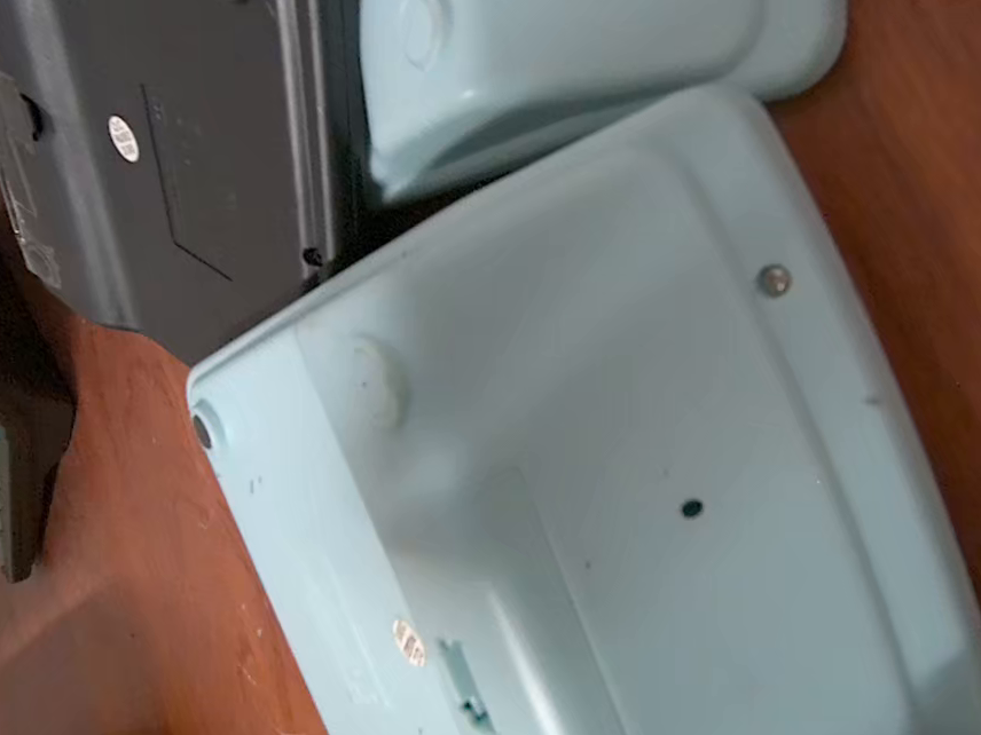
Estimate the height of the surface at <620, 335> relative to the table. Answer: 0.035 metres.
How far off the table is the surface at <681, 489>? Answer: 0.032 metres.
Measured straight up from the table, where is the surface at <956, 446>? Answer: 0.000 metres.
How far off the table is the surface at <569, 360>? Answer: 0.038 metres.
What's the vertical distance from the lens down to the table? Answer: 0.115 metres.
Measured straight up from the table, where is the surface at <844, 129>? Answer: 0.000 metres.
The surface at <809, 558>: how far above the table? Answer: 0.026 metres.
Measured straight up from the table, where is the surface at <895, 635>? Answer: 0.021 metres.
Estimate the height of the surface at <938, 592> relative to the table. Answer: 0.019 metres.
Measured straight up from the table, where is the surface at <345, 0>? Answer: 0.033 metres.
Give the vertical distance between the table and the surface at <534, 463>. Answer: 0.041 metres.
